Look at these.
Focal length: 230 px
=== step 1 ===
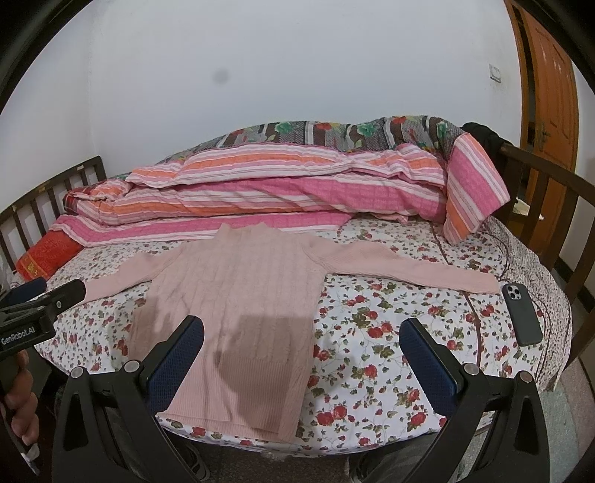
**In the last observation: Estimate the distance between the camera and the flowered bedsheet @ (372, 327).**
About 31.8 cm.

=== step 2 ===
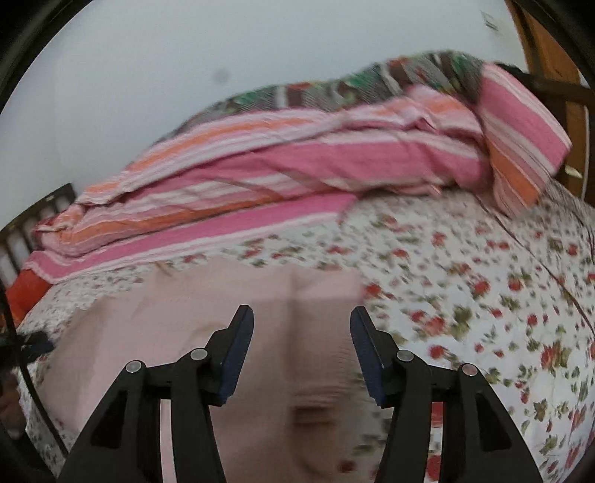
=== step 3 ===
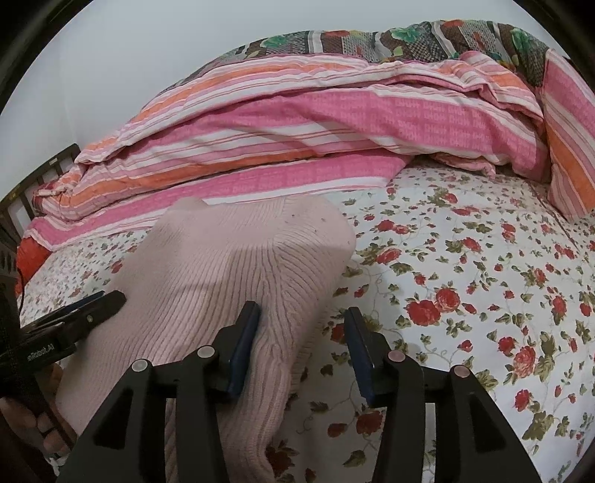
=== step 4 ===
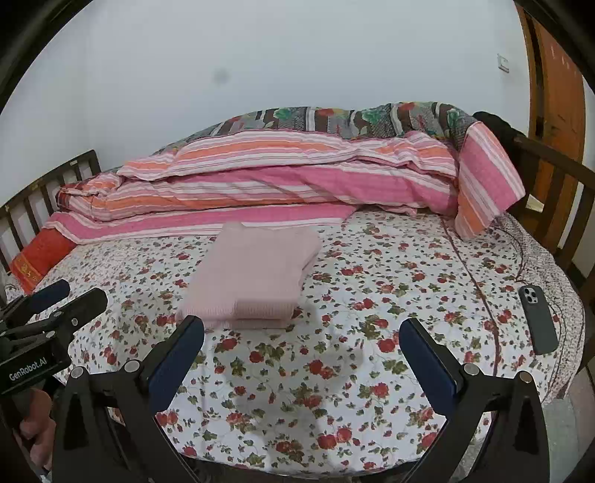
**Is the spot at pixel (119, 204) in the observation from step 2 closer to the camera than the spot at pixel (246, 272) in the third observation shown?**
Nope.

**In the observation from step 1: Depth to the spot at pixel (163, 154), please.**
About 90.9 cm.

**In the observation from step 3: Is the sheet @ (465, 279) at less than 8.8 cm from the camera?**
Nope.

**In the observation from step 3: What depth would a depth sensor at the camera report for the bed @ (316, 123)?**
About 27.7 cm.

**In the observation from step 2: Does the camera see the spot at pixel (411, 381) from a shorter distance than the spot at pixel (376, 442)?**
Yep.

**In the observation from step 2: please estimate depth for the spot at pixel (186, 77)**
About 53.3 cm.

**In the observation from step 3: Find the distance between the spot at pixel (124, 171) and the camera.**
About 35.1 cm.

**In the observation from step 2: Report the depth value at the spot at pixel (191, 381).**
About 6.0 cm.

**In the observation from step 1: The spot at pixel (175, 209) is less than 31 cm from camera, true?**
Nope.

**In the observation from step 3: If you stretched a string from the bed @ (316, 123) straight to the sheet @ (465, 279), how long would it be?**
About 26.2 cm.

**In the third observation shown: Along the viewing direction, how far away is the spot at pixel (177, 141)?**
About 31.5 cm.

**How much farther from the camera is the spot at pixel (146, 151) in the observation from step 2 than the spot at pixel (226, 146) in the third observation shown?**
13.1 cm.

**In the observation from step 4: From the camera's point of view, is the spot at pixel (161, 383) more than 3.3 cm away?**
Yep.

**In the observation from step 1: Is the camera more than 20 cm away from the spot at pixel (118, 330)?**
Yep.

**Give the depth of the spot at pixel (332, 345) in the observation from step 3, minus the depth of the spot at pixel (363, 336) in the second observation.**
3.1 cm.

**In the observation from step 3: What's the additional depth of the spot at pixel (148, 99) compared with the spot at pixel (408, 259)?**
About 37.9 cm.

